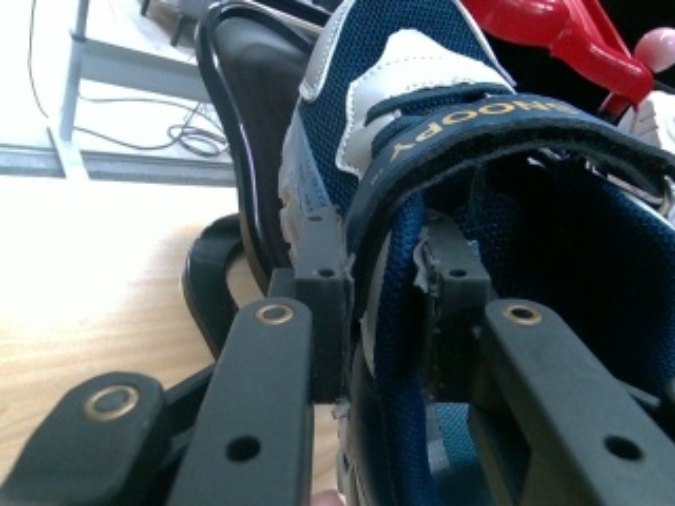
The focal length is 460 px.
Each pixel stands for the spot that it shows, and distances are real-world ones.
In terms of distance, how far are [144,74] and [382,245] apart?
6.124 ft

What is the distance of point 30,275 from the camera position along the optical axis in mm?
360

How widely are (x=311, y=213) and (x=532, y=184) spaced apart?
70 millimetres

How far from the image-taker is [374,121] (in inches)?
5.16

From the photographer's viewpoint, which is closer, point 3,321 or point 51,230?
point 3,321

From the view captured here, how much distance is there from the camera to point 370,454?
0.322 feet

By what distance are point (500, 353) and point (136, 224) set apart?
0.46 m

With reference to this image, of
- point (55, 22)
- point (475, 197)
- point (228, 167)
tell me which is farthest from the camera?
point (228, 167)

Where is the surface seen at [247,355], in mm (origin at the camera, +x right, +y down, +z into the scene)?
(-13, 15, 67)

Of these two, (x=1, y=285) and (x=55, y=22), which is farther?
(x=55, y=22)

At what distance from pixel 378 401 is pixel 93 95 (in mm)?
2358

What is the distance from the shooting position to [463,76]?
138 millimetres

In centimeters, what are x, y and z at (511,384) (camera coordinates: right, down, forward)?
(2.5, 1.9, 6.6)

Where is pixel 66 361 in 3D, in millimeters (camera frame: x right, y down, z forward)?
(-188, 75, 316)

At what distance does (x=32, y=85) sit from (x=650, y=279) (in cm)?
204.1

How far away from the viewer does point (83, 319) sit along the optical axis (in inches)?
13.70

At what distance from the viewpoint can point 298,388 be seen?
0.198ft

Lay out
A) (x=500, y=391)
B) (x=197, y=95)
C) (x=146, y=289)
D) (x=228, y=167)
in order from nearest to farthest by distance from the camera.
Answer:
(x=500, y=391)
(x=146, y=289)
(x=197, y=95)
(x=228, y=167)

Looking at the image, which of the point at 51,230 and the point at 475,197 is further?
the point at 51,230

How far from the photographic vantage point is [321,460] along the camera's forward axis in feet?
1.10

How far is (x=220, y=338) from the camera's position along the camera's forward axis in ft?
1.24

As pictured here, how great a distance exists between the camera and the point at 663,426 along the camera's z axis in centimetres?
5.9

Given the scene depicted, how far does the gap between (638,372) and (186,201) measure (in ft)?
1.66
